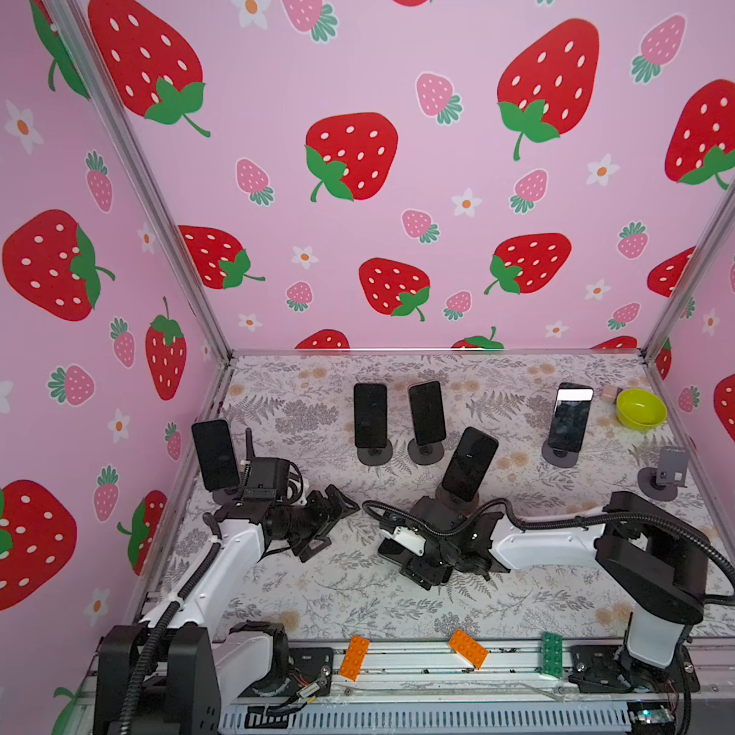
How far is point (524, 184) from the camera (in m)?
0.924
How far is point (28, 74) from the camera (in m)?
0.677
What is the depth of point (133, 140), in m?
0.827
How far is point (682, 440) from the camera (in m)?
1.115
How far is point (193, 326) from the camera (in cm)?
114.5
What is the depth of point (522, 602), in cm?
82.8
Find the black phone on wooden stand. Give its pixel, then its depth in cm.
(464, 471), 102.2 cm
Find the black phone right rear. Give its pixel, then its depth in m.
(572, 405), 0.962 m
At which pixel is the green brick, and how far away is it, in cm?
(552, 644), 76.8 cm
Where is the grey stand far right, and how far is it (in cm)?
(672, 471), 92.6 cm
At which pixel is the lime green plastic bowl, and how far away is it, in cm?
(639, 409), 110.4 cm
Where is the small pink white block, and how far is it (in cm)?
(609, 392), 112.0 cm
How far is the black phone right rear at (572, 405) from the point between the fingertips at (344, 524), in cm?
53.5
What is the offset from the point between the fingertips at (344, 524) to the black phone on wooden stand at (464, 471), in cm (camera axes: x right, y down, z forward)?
24.8, -7.1, 17.0
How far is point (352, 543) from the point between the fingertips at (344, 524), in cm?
7.1
